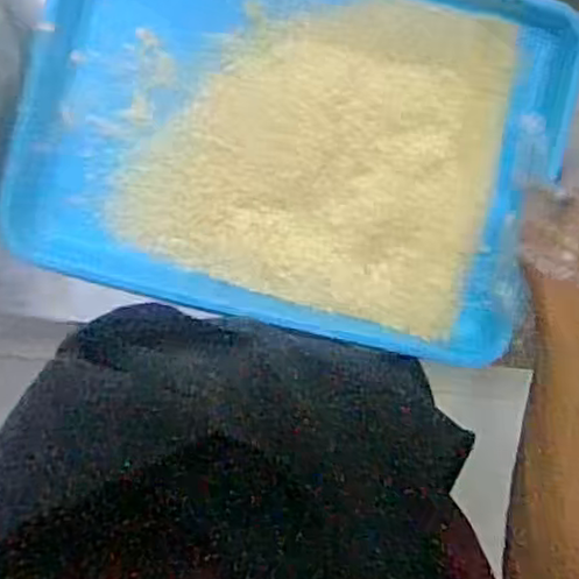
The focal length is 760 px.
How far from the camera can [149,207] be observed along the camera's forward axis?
0.630 m

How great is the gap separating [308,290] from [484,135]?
0.635 feet

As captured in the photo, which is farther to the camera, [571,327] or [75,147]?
[75,147]

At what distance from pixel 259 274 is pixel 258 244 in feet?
0.082

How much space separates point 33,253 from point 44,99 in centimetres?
11.9

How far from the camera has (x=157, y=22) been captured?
0.608m

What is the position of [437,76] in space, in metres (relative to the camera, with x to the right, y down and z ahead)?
(0.122, -0.177, 0.605)

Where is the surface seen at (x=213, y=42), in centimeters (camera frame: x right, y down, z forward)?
(-6.1, -20.1, 61.2)

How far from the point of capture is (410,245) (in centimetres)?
62.6

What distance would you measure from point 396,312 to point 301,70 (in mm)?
214

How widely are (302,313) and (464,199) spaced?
164 millimetres

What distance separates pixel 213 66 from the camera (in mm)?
615

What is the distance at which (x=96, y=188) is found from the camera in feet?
2.042

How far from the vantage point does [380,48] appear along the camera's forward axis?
0.604 meters

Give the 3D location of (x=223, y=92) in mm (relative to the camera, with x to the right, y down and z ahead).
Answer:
(-53, -162, 619)

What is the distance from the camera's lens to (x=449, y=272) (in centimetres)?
62.0

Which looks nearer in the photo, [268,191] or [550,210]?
[550,210]

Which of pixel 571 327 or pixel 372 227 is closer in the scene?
pixel 571 327

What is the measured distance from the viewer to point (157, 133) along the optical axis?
0.624 m

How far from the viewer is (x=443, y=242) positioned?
0.619 m

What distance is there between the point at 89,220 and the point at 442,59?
313mm
